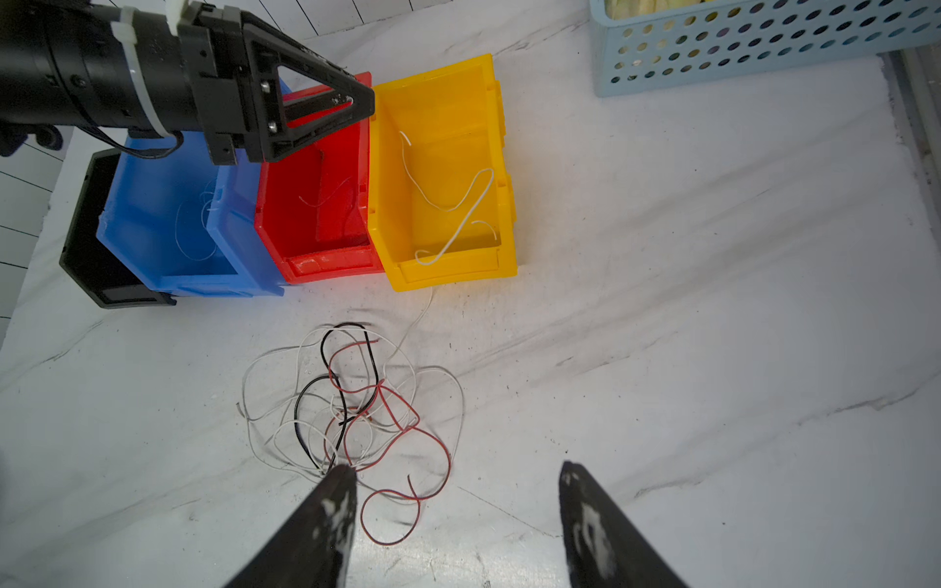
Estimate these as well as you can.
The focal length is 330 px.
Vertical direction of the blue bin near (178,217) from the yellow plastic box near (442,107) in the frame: down
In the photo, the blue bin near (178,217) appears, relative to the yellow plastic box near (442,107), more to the left.
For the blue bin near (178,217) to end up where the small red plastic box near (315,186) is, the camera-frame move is 16 centimeters to the right, 4 centimeters up and 1 centimeter forward.
